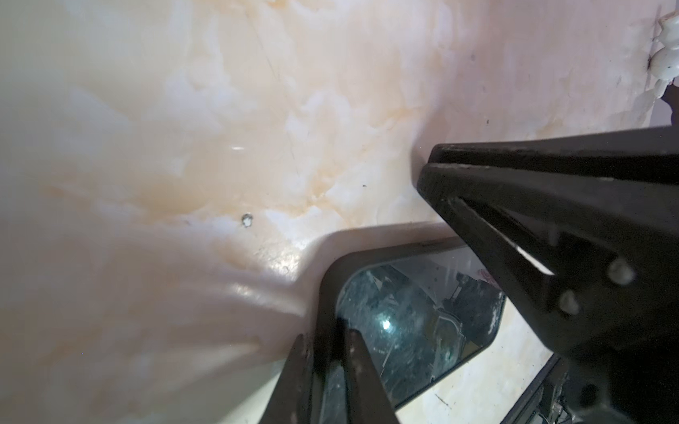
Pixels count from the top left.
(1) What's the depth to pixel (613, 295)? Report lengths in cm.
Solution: 8.3 cm
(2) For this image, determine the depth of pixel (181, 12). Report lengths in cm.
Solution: 5.8 cm
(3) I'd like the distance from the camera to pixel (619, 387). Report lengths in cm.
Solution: 8.6 cm
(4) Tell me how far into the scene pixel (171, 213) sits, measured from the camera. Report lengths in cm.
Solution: 6.6 cm
